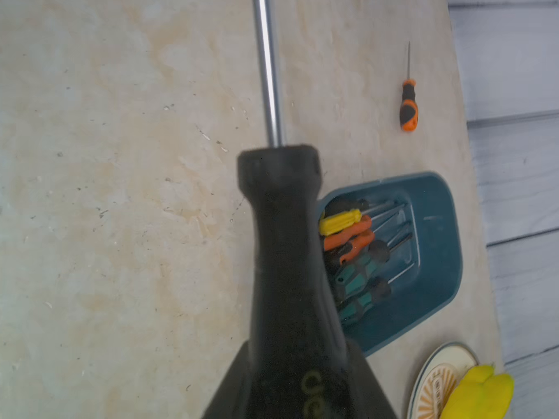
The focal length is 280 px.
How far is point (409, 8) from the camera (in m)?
0.47
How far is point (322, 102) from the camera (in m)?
0.36
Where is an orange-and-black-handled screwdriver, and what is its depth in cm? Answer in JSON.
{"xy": [407, 115], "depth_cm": 41.9}
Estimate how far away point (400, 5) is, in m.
0.46
